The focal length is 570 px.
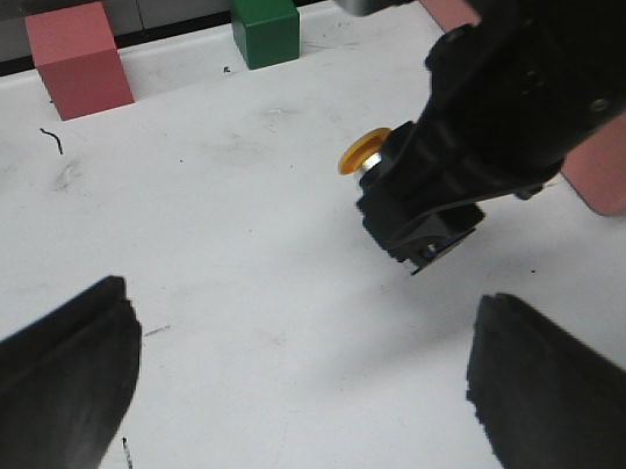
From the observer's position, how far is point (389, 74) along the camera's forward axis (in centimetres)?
50.3

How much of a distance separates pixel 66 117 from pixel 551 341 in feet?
1.498

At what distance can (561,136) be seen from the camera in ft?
0.695

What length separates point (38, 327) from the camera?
8.5cm

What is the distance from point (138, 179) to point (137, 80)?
0.108 m

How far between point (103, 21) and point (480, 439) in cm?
39.8

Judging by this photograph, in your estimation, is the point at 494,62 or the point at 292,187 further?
the point at 292,187

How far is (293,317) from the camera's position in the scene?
38.2 centimetres

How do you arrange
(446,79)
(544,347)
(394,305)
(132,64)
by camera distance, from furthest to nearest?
(132,64) > (394,305) > (446,79) > (544,347)

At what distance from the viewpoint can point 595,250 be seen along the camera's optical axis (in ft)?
1.358

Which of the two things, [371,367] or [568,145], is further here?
[371,367]

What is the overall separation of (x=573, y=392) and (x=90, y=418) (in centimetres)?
7.4

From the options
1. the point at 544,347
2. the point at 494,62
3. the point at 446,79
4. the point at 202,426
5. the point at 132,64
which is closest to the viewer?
the point at 544,347

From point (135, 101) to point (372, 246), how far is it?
23.7 centimetres

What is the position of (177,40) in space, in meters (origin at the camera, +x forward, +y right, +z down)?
(0.518, -0.125, -0.180)

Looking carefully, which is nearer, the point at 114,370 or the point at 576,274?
the point at 114,370

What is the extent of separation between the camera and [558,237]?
41.8 cm

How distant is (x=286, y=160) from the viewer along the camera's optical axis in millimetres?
450

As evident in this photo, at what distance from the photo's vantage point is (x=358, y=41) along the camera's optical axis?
1.725 ft

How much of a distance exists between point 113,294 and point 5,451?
1.26 inches

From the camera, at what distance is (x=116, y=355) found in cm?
10.2

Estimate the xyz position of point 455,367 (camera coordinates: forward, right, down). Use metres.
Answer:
(0.367, 0.090, 0.084)

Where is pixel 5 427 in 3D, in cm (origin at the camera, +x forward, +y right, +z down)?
(7.2, -3.7, 2.3)
